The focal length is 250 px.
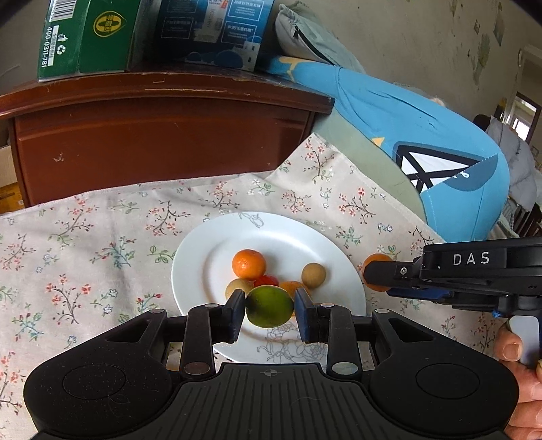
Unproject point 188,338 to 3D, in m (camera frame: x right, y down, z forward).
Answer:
(-0.027, 0.035, 0.075)

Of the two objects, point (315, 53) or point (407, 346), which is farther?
point (315, 53)

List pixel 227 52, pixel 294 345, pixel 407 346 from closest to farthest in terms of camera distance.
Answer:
1. pixel 407 346
2. pixel 294 345
3. pixel 227 52

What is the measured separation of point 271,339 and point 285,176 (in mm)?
284

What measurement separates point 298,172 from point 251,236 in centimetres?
15.7

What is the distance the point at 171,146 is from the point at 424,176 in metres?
0.33

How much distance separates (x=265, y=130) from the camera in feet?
1.18

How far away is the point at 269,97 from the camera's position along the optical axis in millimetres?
309

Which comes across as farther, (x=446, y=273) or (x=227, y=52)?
(x=227, y=52)

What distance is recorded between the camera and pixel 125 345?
0.07m

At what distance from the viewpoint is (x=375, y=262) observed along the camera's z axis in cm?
17.4

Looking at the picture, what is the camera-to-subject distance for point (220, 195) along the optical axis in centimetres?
35.9

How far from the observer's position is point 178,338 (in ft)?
0.30

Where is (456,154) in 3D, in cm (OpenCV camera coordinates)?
(21.5, -9.2, 22.6)

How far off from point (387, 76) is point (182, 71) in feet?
3.16

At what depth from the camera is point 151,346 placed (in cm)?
6.8

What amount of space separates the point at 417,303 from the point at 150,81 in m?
0.42

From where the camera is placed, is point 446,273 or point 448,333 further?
point 448,333

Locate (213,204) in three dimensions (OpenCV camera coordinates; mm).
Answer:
(-80, -40, 340)

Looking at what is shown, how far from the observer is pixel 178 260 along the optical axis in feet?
0.77

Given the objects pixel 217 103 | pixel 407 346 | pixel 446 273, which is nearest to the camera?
pixel 407 346

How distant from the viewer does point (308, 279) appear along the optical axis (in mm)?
257

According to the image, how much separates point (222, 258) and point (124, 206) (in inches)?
5.68
